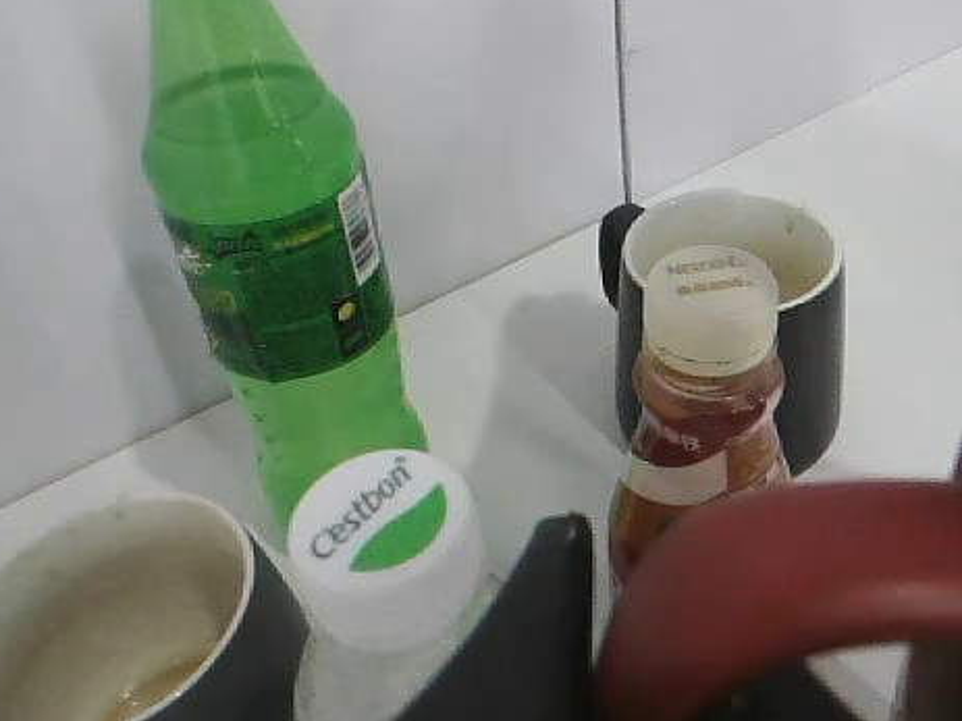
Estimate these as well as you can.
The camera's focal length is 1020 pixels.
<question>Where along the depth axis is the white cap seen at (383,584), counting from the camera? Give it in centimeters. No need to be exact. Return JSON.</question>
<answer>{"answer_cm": 17}</answer>
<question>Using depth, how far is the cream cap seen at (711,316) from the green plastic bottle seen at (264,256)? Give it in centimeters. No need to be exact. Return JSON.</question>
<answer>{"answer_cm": 13}</answer>
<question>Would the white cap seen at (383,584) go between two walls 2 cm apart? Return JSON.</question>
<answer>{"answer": false}</answer>
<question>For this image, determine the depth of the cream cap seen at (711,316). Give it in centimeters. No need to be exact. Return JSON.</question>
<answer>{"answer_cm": 24}</answer>
